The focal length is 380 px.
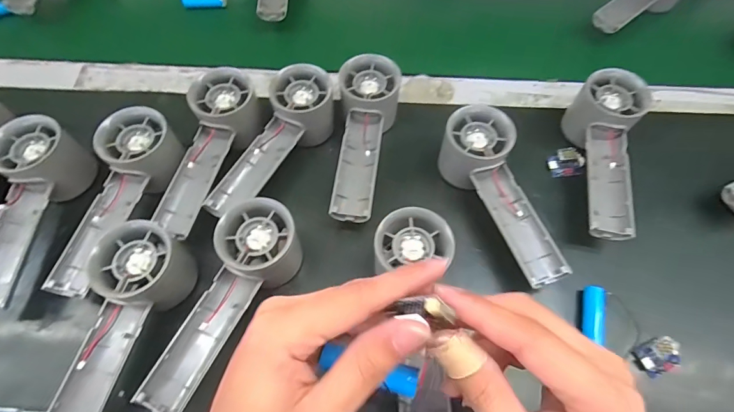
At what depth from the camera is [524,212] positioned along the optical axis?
321 mm

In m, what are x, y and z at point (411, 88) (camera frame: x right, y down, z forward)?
(0.048, -0.127, 0.415)

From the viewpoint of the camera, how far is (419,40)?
2.012 ft

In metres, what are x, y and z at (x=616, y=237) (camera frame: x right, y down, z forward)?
(0.206, 0.026, 0.315)

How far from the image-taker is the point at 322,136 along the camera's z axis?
374 millimetres

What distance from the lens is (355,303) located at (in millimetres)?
165

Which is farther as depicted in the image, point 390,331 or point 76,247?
point 76,247

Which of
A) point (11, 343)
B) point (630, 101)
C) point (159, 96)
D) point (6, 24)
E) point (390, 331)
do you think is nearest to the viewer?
point (390, 331)

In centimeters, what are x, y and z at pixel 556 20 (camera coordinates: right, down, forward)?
(28.2, -27.7, 56.7)

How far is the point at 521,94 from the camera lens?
0.41 metres

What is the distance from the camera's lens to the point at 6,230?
311mm

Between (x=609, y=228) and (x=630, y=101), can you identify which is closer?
(x=609, y=228)

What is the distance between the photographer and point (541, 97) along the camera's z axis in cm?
41.1

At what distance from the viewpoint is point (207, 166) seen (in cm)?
34.6

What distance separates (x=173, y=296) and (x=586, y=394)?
0.29 meters

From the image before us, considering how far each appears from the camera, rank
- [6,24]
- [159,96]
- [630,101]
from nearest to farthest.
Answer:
[630,101]
[159,96]
[6,24]

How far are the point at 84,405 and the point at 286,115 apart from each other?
262 mm

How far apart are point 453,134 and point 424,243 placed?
10.3cm

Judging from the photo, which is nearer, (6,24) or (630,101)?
(630,101)

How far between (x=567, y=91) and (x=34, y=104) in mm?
535

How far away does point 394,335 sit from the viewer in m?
0.16

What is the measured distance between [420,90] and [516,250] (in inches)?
8.02

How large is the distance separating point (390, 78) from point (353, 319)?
0.858ft
